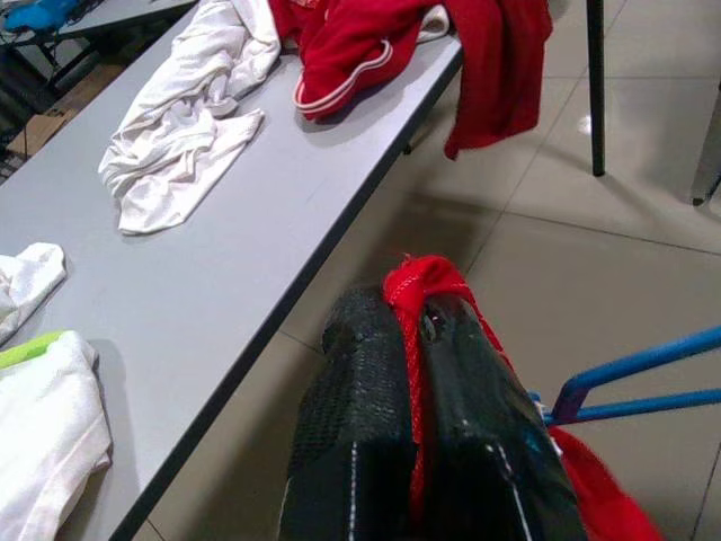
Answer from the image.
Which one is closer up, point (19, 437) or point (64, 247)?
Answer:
Point (19, 437)
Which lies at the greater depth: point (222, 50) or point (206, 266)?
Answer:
Point (222, 50)
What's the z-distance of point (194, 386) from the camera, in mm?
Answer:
312 mm
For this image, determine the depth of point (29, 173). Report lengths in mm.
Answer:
736 mm
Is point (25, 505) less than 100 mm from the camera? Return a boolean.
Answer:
False
